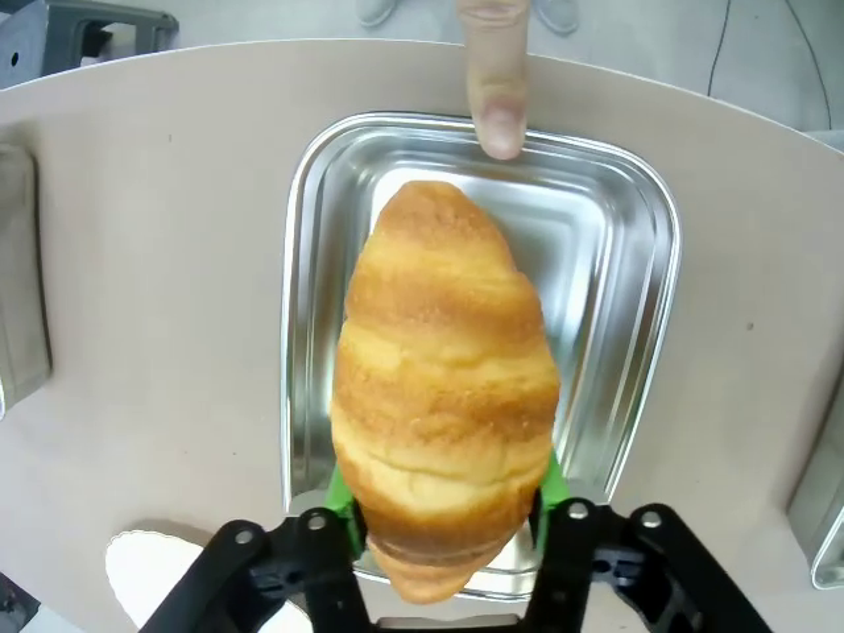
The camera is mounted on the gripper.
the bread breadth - 5.4 centimetres.
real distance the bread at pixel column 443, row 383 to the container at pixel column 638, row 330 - 8.8 centimetres.
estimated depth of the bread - 10.0 centimetres.
